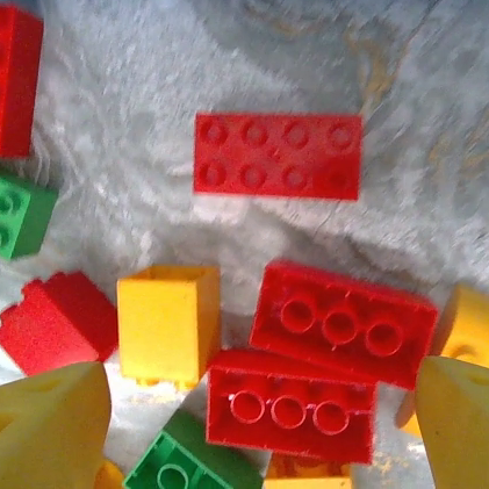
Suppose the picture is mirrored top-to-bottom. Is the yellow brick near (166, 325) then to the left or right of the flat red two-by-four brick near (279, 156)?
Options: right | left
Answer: left
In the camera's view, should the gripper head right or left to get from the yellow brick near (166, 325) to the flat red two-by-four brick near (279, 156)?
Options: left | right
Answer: right
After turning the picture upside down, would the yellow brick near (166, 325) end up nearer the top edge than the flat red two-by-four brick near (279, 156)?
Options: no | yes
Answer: yes
